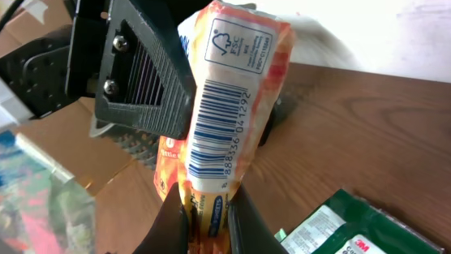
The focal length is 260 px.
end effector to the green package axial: 0.178 m
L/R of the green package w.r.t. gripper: Right
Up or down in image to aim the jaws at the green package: Down
